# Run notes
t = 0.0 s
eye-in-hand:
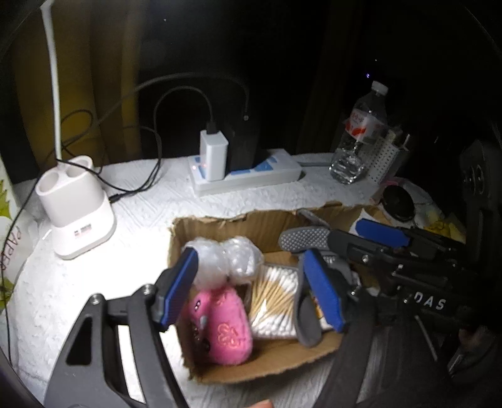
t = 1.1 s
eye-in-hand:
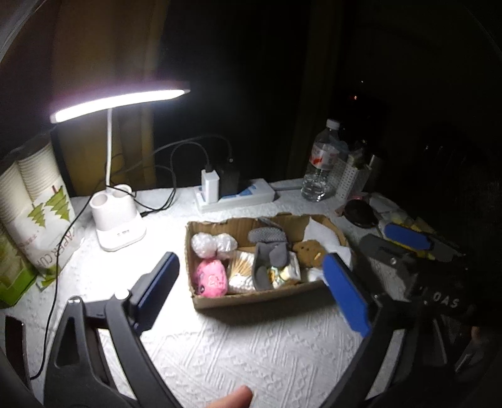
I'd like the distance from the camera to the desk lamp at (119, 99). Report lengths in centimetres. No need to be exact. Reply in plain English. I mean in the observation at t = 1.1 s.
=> Depth: 13 cm.
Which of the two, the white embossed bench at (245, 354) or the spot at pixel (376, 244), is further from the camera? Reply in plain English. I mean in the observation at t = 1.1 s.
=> The white embossed bench at (245, 354), by depth.
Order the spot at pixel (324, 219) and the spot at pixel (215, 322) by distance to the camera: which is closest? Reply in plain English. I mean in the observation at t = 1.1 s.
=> The spot at pixel (215, 322) is closest.
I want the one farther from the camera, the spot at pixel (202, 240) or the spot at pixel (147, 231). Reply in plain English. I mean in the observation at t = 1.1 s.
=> It's the spot at pixel (147, 231).
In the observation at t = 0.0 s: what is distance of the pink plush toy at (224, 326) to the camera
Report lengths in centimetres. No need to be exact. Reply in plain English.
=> About 12 cm from the camera.
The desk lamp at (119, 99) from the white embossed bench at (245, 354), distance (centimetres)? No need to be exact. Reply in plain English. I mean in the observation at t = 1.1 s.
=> Around 33 cm.
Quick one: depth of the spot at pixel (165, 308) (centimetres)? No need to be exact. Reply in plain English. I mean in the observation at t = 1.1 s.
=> Around 23 cm.
